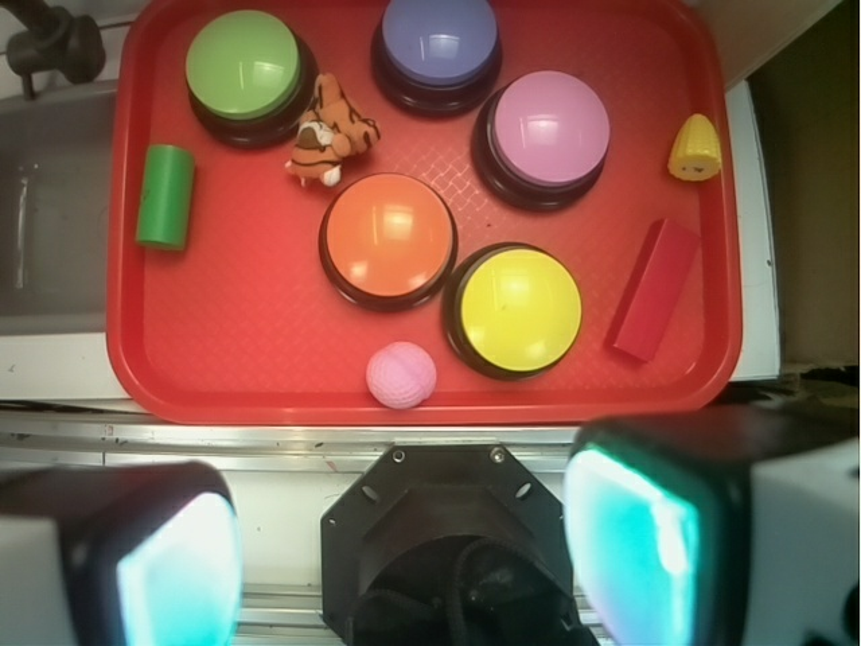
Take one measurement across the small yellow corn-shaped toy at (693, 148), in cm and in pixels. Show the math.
True span ≈ 3.0 cm
Edges: (671, 148), (720, 148)
Span in pixels = 720 − 671 = 49 px
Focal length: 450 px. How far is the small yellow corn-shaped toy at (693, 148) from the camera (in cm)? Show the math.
Depth = focal length × true span / span in pixels = 450 × 3.0 / 49 = 27.6 cm
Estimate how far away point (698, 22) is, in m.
0.279
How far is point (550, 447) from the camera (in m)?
0.277
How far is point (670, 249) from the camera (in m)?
0.284
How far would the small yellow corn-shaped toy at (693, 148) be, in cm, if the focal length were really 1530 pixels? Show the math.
Depth = focal length × true span / span in pixels = 1530 × 3.0 / 49 = 93.7 cm
